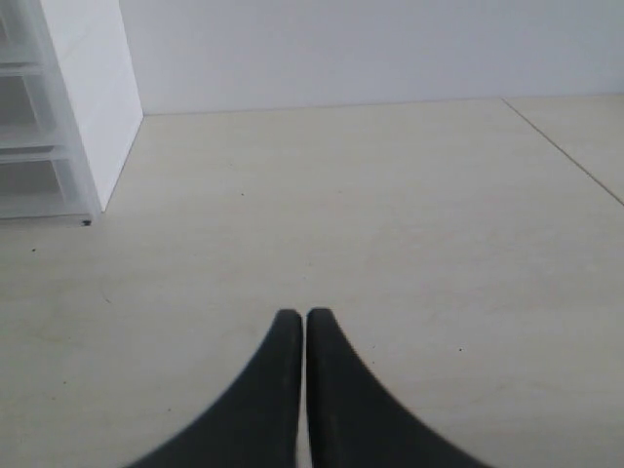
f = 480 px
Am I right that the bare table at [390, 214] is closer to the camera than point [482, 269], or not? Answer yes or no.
no
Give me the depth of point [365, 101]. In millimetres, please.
Maybe 683 mm.
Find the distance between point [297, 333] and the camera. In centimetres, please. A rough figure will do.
Somewhere near 10 cm.
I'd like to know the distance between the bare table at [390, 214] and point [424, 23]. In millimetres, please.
Best guess: 300 mm.
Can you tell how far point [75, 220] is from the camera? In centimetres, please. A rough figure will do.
The depth is 46 cm.
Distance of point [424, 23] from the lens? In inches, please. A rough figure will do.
It's roughly 25 in from the lens.
